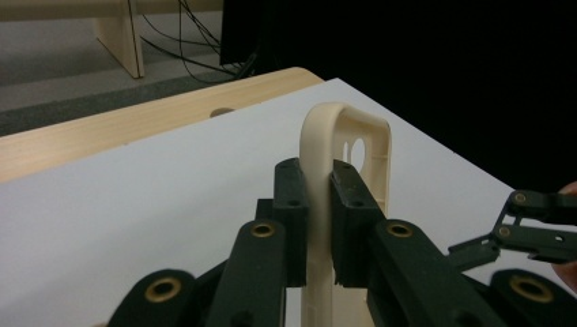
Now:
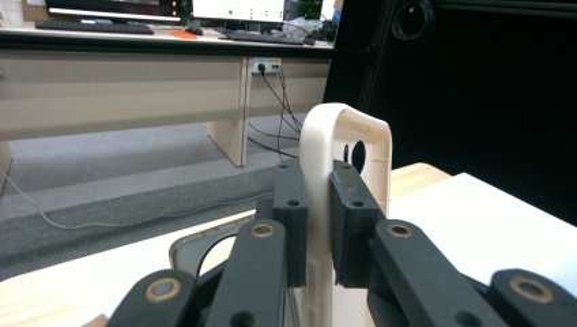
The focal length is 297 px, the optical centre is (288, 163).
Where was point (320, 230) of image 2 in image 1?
moved
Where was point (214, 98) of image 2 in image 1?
out of view
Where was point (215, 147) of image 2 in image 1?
[107, 54]
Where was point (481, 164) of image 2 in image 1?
[384, 72]
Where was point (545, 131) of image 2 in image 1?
[443, 35]
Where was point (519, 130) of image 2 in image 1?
[421, 34]
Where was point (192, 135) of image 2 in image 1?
[75, 38]
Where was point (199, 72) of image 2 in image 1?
out of view
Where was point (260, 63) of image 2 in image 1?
out of view
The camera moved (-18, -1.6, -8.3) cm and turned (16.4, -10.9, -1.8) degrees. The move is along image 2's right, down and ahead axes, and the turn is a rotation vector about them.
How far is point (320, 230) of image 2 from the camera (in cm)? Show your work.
In image 1: it moved, so can't triangulate
Depth by eye: about 9.7 cm
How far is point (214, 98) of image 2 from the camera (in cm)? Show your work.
In image 1: out of view, so can't triangulate
Depth by eye: about 156.4 cm
